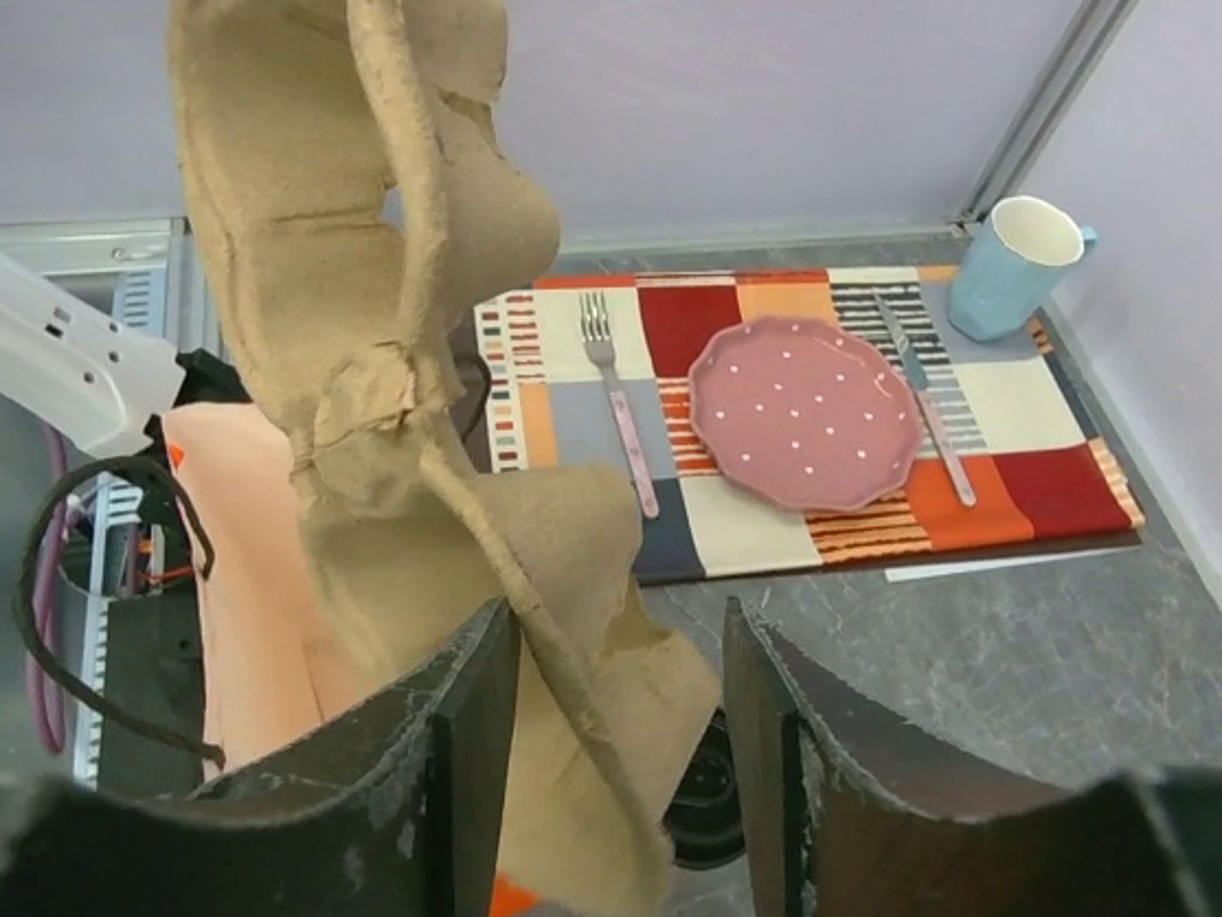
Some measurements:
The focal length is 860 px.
- What is the depth value of the blue mug at [1027, 244]?
- 74.2 centimetres.
- Quick check: width of the blue mug at [1027, 244]?
- 7.8 centimetres.
